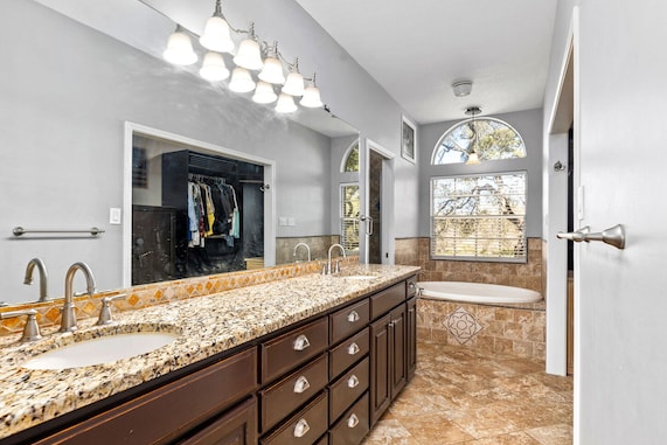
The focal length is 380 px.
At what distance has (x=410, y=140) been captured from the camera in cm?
492

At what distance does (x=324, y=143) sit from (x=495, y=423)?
86.0 inches

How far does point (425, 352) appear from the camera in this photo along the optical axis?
3.61 m

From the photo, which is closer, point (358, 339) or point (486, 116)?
point (358, 339)

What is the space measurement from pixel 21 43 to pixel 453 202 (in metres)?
4.87

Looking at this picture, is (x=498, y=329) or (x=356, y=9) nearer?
(x=356, y=9)

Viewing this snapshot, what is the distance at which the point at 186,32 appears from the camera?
66.5 inches

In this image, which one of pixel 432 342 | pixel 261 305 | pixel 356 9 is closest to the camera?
pixel 261 305

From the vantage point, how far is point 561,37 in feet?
7.19

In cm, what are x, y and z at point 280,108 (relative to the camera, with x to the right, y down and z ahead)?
(-33, -71, 236)

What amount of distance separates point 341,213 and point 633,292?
242cm

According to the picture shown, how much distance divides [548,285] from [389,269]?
1.37 m

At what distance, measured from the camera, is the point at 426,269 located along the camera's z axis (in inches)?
207

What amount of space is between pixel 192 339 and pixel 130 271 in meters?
0.55

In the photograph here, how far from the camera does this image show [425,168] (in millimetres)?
5338

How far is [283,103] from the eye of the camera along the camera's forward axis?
237 centimetres

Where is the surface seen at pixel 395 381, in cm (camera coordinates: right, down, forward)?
(40, 104, 247)

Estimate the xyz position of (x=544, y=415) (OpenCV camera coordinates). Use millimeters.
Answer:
(1345, 1230, 2437)

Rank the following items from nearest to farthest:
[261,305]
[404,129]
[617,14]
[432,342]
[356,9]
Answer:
[617,14], [261,305], [356,9], [432,342], [404,129]

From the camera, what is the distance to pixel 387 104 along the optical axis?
4.08 metres

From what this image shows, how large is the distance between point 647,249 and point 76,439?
1.08 metres

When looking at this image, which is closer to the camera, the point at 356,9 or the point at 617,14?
the point at 617,14

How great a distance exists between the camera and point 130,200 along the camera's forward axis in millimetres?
1429
